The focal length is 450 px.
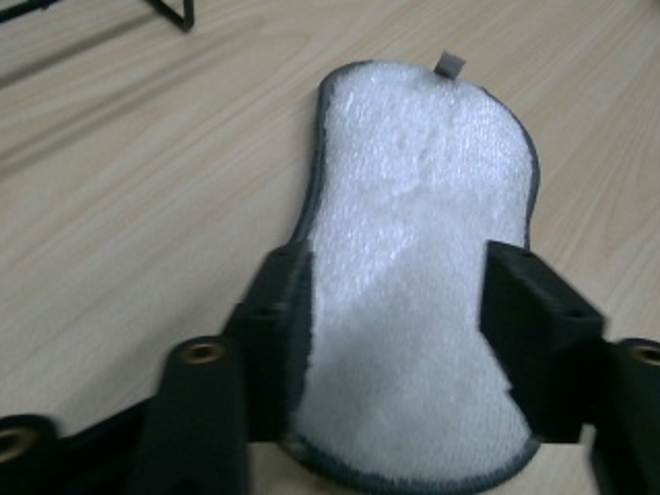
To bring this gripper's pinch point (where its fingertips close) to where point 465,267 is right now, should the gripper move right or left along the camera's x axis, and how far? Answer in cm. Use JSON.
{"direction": "right", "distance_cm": 3.1}

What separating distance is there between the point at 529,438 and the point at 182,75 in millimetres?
186

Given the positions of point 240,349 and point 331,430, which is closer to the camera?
point 240,349

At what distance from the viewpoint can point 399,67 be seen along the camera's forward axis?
20.1 centimetres

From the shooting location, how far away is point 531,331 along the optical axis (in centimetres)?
7.6

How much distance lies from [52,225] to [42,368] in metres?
0.046

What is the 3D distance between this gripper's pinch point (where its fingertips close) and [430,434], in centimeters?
5.3

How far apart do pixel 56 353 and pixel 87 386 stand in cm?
1.4

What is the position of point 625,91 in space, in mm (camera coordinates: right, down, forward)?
(166, -88, 239)

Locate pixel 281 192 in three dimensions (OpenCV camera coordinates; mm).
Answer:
(-18, -21, 171)

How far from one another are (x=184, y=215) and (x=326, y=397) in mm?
79

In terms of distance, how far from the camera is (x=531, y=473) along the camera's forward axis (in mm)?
140

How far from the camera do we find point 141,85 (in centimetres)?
18.2

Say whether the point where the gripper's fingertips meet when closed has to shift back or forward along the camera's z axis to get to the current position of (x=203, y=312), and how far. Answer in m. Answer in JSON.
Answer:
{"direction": "forward", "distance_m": 0.034}

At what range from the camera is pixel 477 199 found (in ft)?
0.563

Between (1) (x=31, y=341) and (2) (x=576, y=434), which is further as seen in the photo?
(1) (x=31, y=341)

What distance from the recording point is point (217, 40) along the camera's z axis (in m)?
0.201

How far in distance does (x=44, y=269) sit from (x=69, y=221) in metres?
0.017

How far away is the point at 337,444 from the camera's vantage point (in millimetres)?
129

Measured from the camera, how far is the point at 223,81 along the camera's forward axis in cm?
19.0

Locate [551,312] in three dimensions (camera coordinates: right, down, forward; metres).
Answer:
(0.036, 0.010, 0.069)

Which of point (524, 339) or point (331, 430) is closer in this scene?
point (524, 339)

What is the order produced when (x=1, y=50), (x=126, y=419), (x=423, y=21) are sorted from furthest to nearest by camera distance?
1. (x=423, y=21)
2. (x=1, y=50)
3. (x=126, y=419)

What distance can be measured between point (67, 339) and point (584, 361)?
0.136 m

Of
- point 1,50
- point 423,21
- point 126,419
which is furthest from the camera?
point 423,21

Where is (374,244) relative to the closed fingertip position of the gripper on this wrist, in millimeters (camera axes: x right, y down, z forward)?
(-1, -9, 44)

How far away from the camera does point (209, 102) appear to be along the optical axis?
0.605 feet
